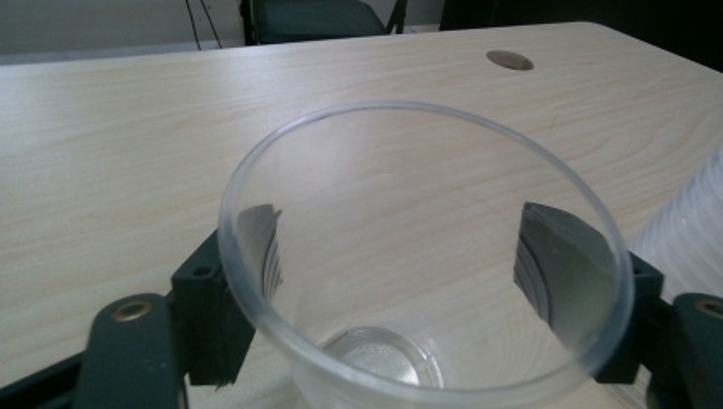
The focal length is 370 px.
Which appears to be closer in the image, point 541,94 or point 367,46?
point 541,94

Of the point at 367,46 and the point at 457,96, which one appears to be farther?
the point at 367,46

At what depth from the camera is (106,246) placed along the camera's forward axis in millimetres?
164

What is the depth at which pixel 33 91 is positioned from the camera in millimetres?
243

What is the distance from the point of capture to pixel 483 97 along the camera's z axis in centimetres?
31.0

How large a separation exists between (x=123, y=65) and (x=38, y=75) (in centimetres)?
5.3

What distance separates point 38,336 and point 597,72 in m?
0.481

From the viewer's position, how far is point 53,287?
0.147 meters

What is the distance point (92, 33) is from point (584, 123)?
1339 mm

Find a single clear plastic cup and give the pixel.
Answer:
[375, 362]

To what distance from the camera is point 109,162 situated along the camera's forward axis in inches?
7.97

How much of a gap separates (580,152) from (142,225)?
11.06 inches

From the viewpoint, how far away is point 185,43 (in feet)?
3.950

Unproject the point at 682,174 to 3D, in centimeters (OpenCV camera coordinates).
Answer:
(22.7, -2.1, 26.0)

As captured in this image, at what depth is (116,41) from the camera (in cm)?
112.8

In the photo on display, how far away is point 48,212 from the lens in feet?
0.570

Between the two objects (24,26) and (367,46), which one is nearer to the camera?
(367,46)

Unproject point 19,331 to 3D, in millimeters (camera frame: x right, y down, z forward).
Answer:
(-124, 46, 134)
